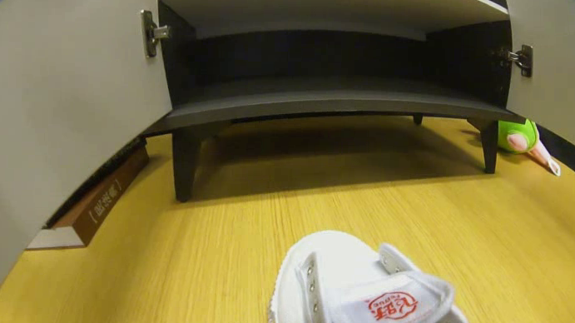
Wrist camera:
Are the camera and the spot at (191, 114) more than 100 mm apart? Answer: Yes.
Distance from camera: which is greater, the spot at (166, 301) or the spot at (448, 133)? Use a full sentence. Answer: Comparing the spot at (448, 133) and the spot at (166, 301), the more distant object is the spot at (448, 133).
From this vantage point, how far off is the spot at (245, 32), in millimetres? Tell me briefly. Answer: The spot at (245, 32) sits 467 mm from the camera.
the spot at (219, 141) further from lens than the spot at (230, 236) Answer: Yes.
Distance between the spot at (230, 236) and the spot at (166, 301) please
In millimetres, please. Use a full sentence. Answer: As the crow flies, the spot at (230, 236) to the spot at (166, 301) is 100 mm.
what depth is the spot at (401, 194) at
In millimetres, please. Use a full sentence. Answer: The spot at (401, 194) appears at a camera distance of 299 mm.
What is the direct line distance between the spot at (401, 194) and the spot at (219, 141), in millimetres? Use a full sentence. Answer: The real-world distance between the spot at (401, 194) and the spot at (219, 141) is approximately 360 mm.
